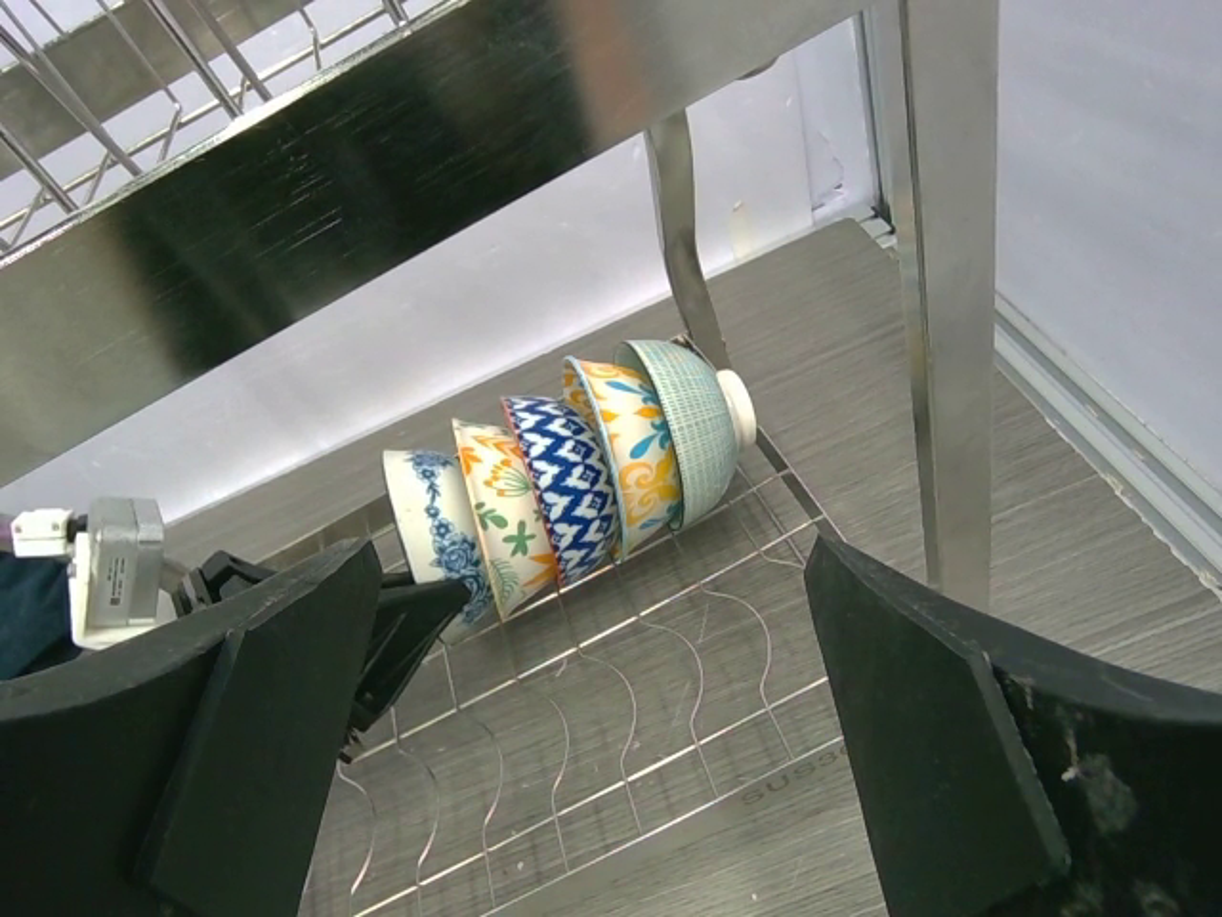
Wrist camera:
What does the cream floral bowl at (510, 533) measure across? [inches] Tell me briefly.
1.3 inches wide.
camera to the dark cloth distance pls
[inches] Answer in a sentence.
It's roughly 25.0 inches from the lens.
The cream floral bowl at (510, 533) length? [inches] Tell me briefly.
Estimated 3.7 inches.
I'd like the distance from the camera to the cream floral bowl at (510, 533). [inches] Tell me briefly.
15.1 inches or so.
